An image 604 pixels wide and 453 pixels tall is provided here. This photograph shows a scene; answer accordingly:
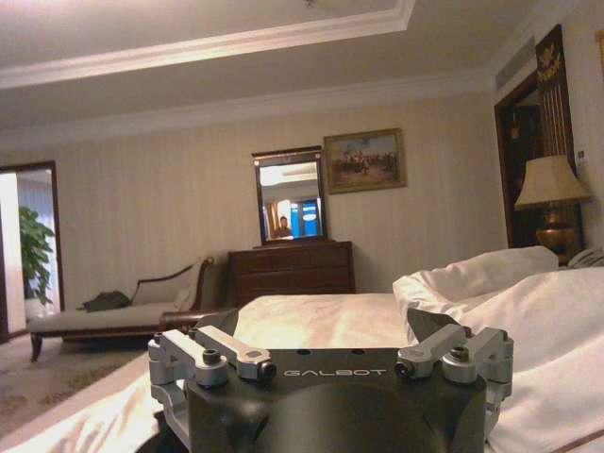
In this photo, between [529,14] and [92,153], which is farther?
[92,153]

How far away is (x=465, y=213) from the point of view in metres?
3.534

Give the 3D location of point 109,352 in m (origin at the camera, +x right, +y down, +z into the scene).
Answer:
(-1.721, 1.087, 3.323)

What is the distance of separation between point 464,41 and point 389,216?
5.239 feet

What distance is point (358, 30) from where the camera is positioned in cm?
273.5

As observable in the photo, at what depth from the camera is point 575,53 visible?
2314 mm

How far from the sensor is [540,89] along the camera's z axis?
8.759 feet

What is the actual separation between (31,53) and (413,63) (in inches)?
121.58

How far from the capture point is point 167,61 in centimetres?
292.3

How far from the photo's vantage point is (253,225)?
374.0 centimetres

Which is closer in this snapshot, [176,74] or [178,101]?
[176,74]

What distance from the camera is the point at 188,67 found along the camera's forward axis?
119.31 inches

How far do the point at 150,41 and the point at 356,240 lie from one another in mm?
2406

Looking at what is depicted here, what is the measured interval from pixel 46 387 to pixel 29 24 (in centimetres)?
248.6

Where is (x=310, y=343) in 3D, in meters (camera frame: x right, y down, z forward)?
(0.020, 0.304, 1.011)

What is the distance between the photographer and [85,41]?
2.738 metres

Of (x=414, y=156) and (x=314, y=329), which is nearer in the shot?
(x=314, y=329)

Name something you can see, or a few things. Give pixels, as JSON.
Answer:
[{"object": "mirror", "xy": [290, 196]}]
